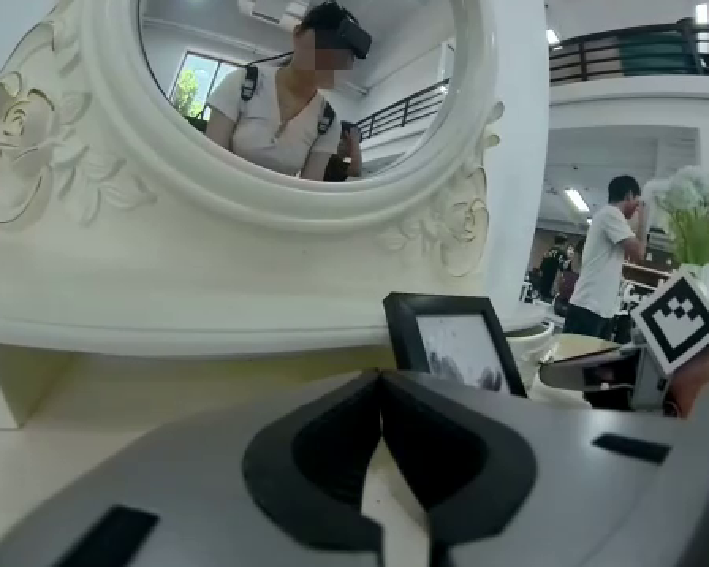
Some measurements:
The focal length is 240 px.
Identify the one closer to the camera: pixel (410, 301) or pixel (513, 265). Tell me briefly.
Pretty sure it's pixel (410, 301).
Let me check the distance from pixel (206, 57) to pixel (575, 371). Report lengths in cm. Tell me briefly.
Roughly 452.0 cm.
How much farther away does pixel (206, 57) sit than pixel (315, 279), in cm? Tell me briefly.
It's 201.7 cm deeper.
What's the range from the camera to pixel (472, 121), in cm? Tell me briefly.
26.1 cm.
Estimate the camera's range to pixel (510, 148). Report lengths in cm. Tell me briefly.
About 37.0 cm from the camera.
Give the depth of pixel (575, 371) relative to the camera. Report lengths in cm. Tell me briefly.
About 17.3 cm from the camera.
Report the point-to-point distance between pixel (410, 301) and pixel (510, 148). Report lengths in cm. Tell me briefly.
That's roughly 43.3 cm.
